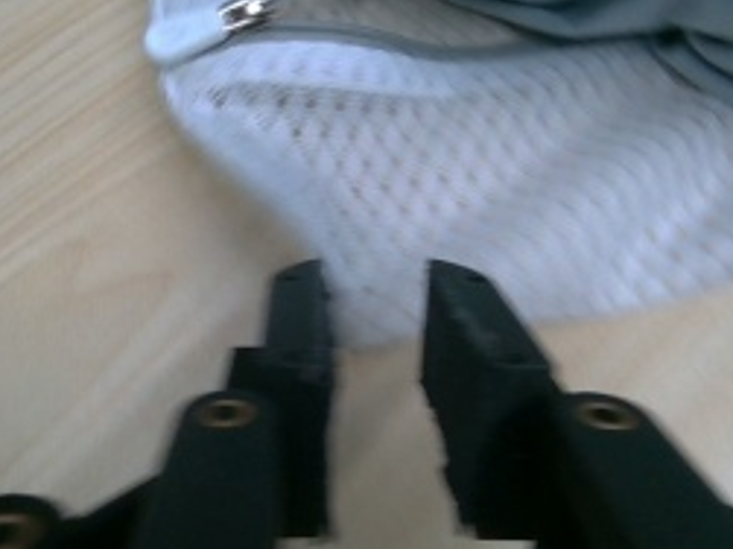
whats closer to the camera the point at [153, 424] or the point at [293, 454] point at [293, 454]
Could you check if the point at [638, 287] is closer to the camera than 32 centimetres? yep
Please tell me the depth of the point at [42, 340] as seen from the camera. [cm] 13.8
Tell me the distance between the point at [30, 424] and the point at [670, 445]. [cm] 12.2
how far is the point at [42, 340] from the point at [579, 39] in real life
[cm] 14.5
